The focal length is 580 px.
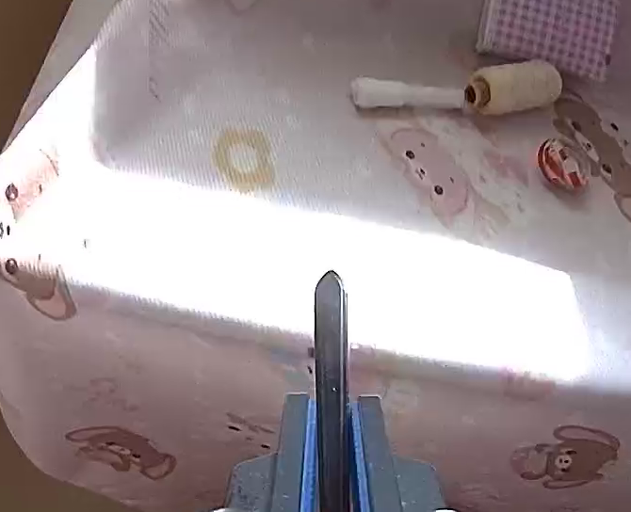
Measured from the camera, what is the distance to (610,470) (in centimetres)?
24.4

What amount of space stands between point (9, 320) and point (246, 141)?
12.4 cm

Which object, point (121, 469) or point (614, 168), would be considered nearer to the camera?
point (614, 168)

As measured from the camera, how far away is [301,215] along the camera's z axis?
0.714ft

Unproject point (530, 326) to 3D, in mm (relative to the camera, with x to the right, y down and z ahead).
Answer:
(79, 26, 201)

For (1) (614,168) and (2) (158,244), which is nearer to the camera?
(2) (158,244)

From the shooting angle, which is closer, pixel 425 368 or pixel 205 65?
pixel 425 368

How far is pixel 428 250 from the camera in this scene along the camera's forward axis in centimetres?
21.5

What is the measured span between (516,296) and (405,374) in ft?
0.177

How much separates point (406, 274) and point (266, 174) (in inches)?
2.69

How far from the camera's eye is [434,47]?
0.960 feet

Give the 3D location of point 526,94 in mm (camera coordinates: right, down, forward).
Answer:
(102, -78, 259)

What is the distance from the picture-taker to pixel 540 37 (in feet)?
0.896

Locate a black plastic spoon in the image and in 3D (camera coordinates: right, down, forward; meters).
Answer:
[331, 349], at (0.004, 0.022, 0.137)

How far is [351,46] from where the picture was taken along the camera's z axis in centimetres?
28.0

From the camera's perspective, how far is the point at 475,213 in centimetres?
22.9

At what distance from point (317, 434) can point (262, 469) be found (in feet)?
0.070

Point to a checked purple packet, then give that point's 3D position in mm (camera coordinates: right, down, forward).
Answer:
(547, 21), at (122, -124, 270)

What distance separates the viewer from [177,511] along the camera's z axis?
41.7cm

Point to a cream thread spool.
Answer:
[514, 86]
